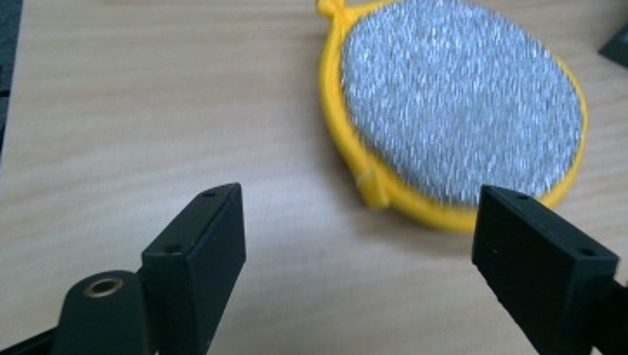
Give the depth of the surface at (x=384, y=312) relative to the camera. Answer in cm. Roughly is fine. Digits only. -> 14
the surface at (x=63, y=347) or the scrubber at (x=460, y=103) nearer to camera -> surface at (x=63, y=347)
Roughly how far is the scrubber at (x=460, y=103) from the surface at (x=307, y=234) in the actual scene? Answer in cm. Roughly is fine. Digits only. -> 8
Which sits closer to the camera, the surface at (x=431, y=281) or the surface at (x=592, y=130), in this frame? -> surface at (x=431, y=281)
In three-dimensional space, how far apart are the surface at (x=191, y=35) and the surface at (x=63, y=347)? Answer in cm. Roughly is fine. Digits only. -> 17
The surface at (x=307, y=234): how much farther than the surface at (x=174, y=231)? Answer in cm. Roughly is fine. Digits only. -> 8
Less than 36 centimetres from the camera: is that where the surface at (x=191, y=35) is? Write 1 for yes and 0 for no. -> 1
